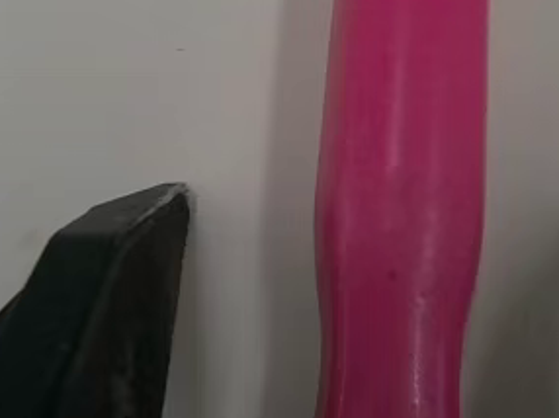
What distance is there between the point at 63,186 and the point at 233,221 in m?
0.023

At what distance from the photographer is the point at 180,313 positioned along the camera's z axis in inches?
4.06

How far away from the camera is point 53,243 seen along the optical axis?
3.24 inches

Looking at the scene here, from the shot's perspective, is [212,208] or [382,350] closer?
[382,350]

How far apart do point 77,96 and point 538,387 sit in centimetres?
7.4

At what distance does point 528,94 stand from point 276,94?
1.44 inches

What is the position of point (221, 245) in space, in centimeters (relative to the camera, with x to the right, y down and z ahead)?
(-0.7, 0.5, 10.3)

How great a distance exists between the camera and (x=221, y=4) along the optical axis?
11.5 cm

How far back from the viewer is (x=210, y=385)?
3.88 inches

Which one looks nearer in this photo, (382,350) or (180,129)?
(382,350)

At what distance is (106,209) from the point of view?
9.7 cm

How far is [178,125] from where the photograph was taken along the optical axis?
0.108 meters

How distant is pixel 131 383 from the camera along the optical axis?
0.084 m

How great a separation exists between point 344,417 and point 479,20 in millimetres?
51

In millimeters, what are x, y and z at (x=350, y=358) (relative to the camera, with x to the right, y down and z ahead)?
(8, 16, 85)

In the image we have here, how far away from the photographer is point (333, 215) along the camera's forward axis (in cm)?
9.0

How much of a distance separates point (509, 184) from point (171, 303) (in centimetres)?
4.8

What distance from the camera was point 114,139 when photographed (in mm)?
108

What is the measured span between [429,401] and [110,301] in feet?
0.114

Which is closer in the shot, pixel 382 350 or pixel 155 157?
pixel 382 350

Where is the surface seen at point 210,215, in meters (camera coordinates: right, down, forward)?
(-0.009, 0.001, 0.104)
